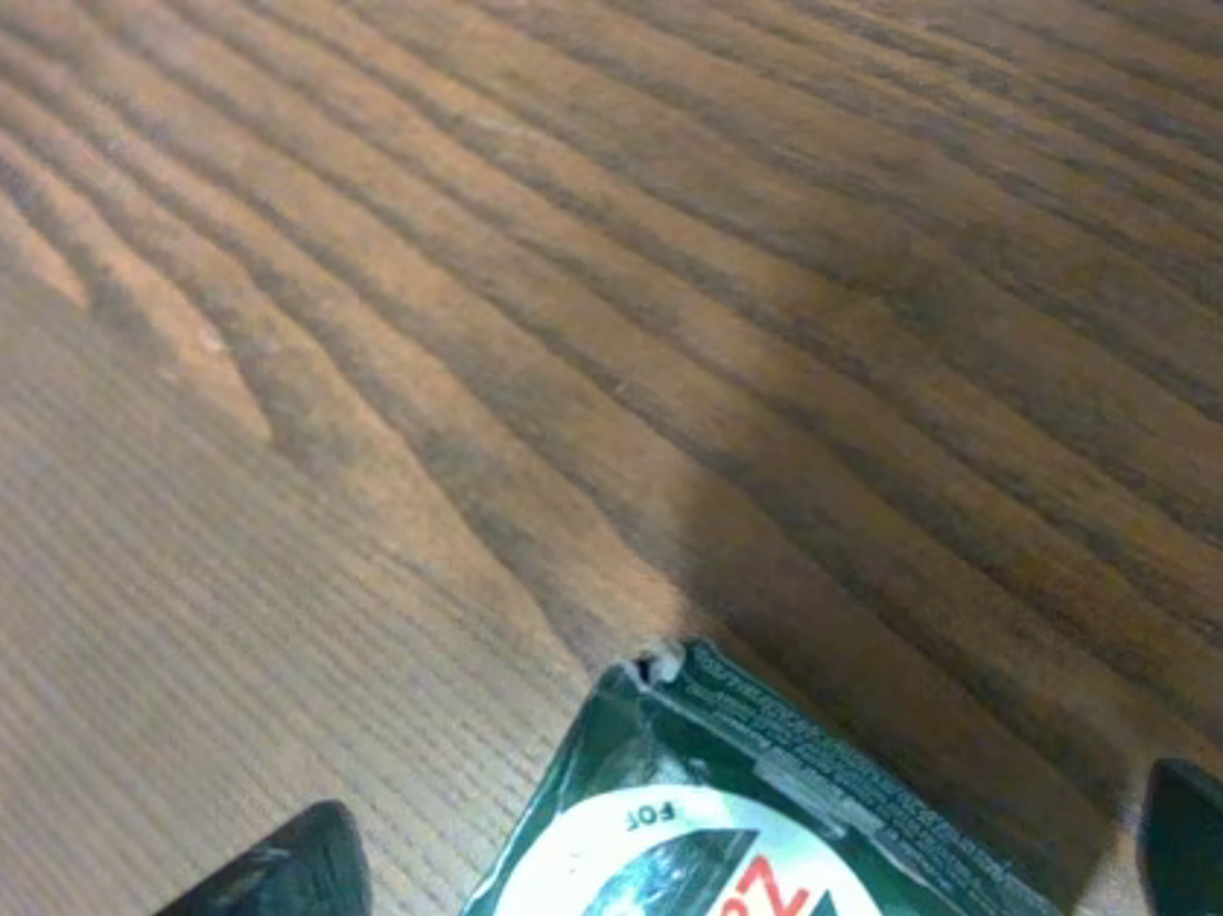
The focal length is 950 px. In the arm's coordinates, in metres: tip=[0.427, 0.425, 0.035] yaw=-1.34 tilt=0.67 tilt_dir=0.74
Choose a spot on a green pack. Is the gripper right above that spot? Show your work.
Green pack: at (737, 899)
Where the gripper would land: (762, 845)
Offset right in the image ≈ -0.004 m
Offset up in the image ≈ -0.006 m
Image right, in the arm's axes = (cos(yaw), sin(yaw)) = (cos(-1.34), sin(-1.34)) = (0.229, -0.973)
Image up, in the arm's axes = (-sin(yaw), cos(yaw)) = (0.973, 0.229)
Move = offset right × image right + offset up × image up = -0.004 × (0.229, -0.973) + (-0.006) × (0.973, 0.229) = (-0.007, 0.003) m
Goal = tip + move = (0.427, 0.425) + (-0.007, 0.003) = (0.420, 0.428) m
Length of the move = √((-0.007)² + 0.003²) = 0.008 m
Lined up (within 0.02 m)? 0.008 < 0.02, so yes
